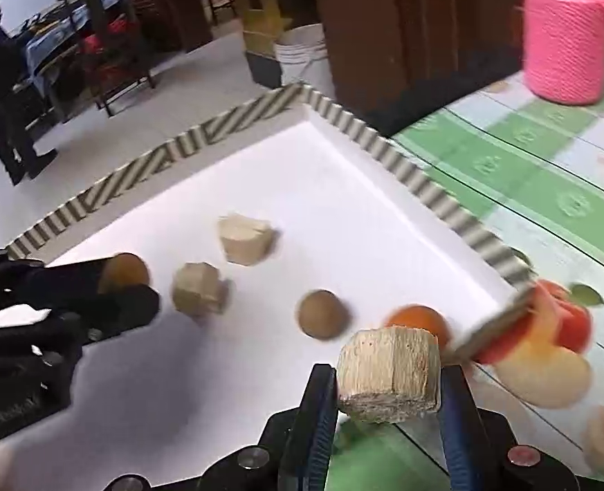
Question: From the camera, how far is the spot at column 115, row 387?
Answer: 20.9cm

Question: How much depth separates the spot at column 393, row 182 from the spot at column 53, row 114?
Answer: 303.9cm

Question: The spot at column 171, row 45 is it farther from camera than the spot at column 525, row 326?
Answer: Yep

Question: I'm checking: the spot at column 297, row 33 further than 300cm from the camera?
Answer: Nope

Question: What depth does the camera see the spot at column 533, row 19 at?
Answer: 27.3cm

